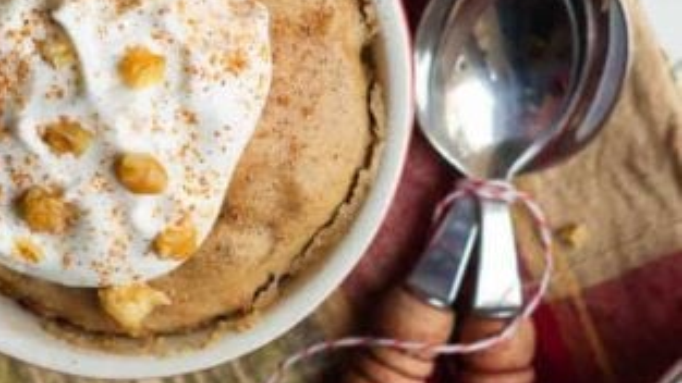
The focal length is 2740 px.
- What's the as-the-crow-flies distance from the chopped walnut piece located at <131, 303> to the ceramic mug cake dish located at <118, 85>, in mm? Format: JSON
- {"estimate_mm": 41}
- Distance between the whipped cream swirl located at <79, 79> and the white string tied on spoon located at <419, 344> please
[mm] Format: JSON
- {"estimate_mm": 91}
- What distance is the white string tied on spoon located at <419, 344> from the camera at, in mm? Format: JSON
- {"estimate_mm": 500}
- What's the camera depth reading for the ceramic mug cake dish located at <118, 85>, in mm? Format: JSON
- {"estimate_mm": 452}
